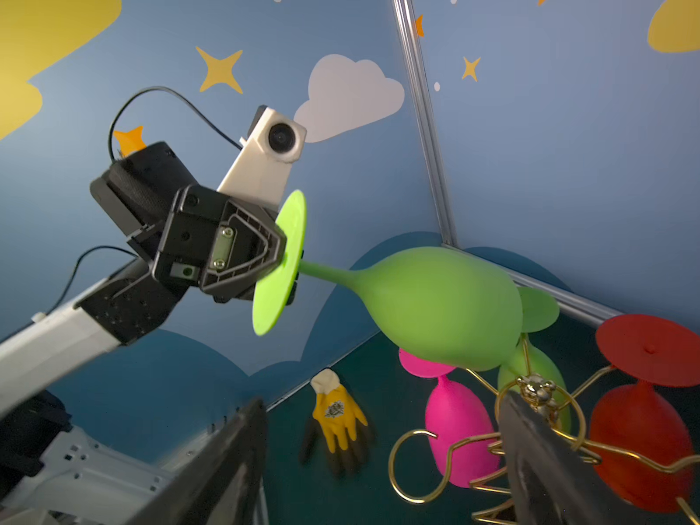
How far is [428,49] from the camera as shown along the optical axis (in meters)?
0.668

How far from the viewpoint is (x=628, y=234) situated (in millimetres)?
465

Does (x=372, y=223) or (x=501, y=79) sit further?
(x=372, y=223)

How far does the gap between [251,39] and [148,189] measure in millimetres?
496

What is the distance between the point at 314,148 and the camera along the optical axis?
702 millimetres

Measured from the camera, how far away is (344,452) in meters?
0.581

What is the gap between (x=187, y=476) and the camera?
0.233 ft

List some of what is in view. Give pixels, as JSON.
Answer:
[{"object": "pink glass", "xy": [459, 436]}, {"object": "green wine glass", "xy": [436, 309]}, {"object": "red glass", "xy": [640, 436]}]

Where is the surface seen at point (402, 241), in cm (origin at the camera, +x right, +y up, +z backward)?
(16.1, 6.3, -87.1)

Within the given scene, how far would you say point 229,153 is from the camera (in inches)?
25.25

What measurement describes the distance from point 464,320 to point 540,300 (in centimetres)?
19.5

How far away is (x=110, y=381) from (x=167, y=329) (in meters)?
0.139

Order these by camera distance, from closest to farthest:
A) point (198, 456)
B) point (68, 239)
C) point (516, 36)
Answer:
point (198, 456) → point (516, 36) → point (68, 239)

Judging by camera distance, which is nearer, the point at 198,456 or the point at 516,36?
the point at 198,456

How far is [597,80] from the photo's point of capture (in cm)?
40.3

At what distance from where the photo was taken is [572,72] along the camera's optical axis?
42.7 cm

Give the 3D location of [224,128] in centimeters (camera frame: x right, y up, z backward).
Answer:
(-25.8, 26.2, -62.4)

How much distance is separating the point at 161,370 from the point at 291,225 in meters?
0.709
